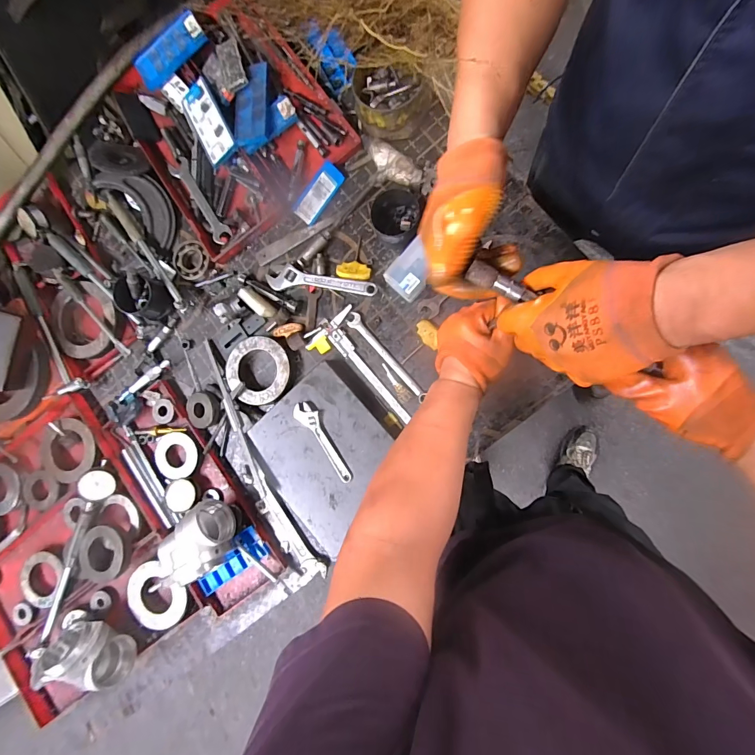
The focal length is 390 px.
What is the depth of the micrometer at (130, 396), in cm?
69.3
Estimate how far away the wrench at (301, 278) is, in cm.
65.4
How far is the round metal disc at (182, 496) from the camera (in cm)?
66.3
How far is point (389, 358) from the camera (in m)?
0.623
